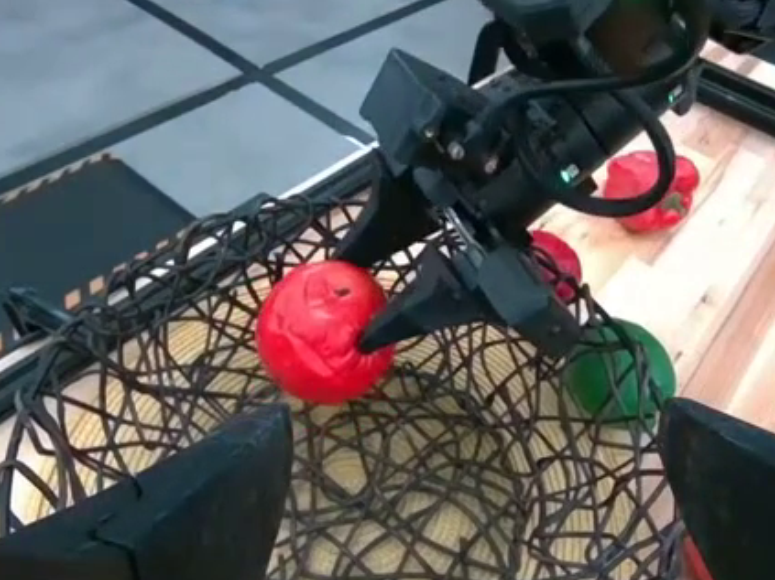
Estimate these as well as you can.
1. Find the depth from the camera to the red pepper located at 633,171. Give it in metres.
0.538
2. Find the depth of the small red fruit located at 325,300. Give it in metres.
0.305
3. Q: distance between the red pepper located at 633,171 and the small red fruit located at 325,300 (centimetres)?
35.9
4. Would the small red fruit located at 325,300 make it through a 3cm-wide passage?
no
